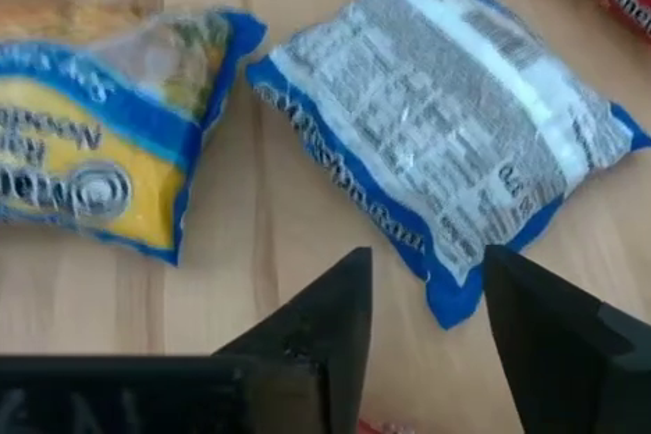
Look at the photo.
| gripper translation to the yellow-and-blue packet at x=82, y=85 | Left by 4.9 inches / up by 1.3 inches / forward by 2.9 inches |
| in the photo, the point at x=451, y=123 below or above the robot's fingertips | Above |
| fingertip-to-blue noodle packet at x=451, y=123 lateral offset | Right by 0.5 inches |
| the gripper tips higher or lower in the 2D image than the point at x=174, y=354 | Higher |
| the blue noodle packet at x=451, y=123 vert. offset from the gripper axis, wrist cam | Up by 0.9 inches |
